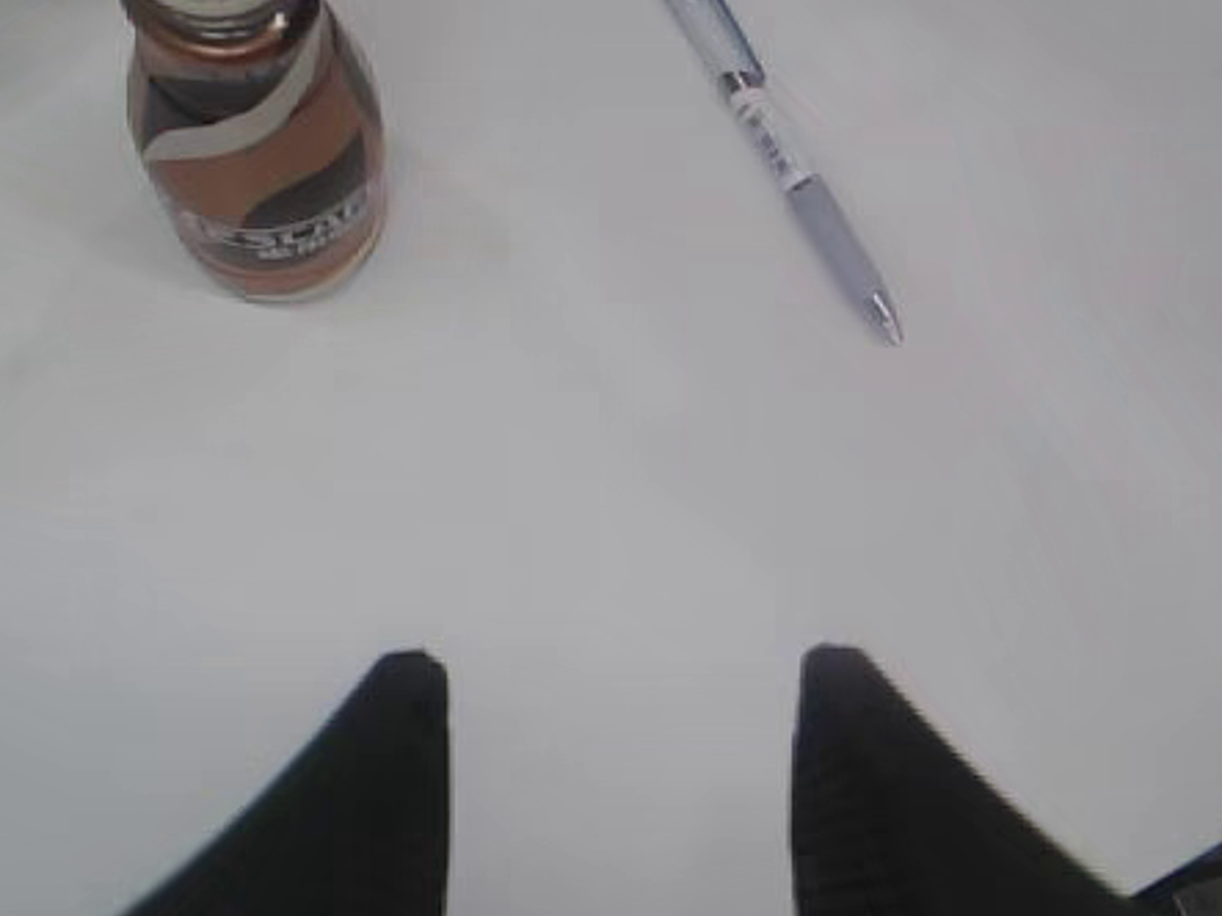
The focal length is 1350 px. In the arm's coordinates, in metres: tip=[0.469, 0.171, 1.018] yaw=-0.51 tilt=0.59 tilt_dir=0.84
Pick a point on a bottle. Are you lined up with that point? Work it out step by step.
Bottle: pixel (252, 103)
Spot straight below the gripper: (471, 697)
Offset right in the picture ≈ -0.055 m
Offset up in the picture ≈ 0.121 m
Picture right, in the arm's axes = (cos(yaw), sin(yaw)) = (cos(-0.51), sin(-0.51)) = (0.873, -0.488)
Picture up, in the arm's axes = (-sin(yaw), cos(yaw)) = (0.488, 0.873)
Move = offset right · picture right + offset up · picture up = -0.055 · (0.873, -0.488) + 0.121 · (0.488, 0.873) = (0.011, 0.132) m
Target = tip + move = (0.469, 0.171) + (0.011, 0.132) = (0.480, 0.303) m
Length of the move = √(0.011² + 0.132²) = 0.132 m
Lined up (within 0.02 m)? 0.132 ≥ 0.02, so no
